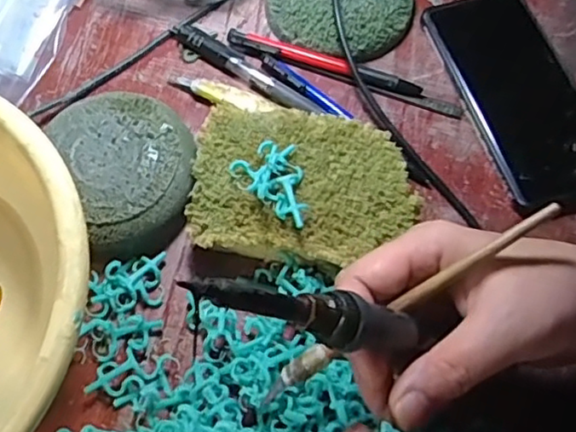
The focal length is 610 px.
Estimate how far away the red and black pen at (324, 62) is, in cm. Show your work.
Edge pixels: (226, 36), (423, 93)
True span parallel to the image plane ~ 14.5 cm
Span in the image = sqrt((423 - 226)**2 + (93 - 36)**2) = 205 px
Depth = focal length * true span / span in the image = 610 * 14.5 / 205 = 43.1 cm
